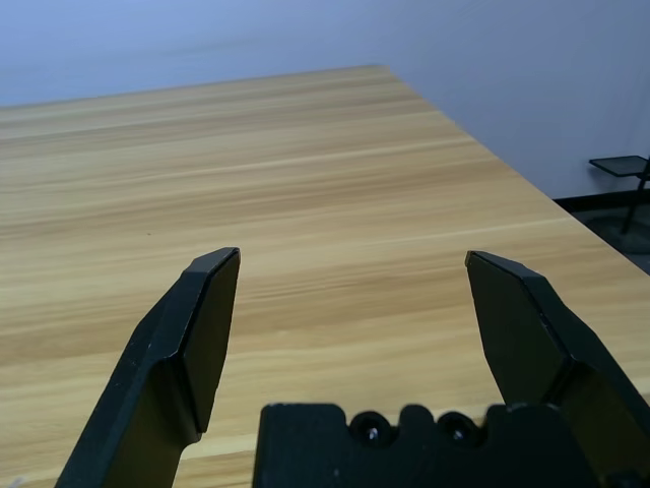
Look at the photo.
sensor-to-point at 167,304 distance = 0.09 m
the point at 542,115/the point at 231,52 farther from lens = the point at 542,115
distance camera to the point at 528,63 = 0.94 m
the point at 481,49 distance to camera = 0.90 m
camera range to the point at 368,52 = 0.84 m
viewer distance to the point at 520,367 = 0.10 m
